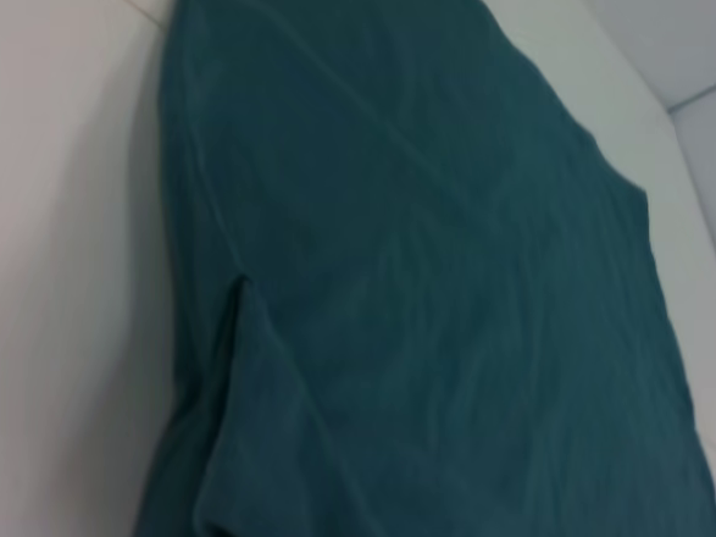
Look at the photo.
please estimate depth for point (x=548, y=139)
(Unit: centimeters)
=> about 59.2 cm
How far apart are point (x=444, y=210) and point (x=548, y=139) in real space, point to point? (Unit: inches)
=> about 8.7 in
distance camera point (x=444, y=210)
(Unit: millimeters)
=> about 409 mm
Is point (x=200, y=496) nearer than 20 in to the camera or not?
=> yes
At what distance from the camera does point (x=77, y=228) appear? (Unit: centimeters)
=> about 21.9 cm
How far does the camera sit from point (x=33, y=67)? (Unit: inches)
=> about 9.1 in
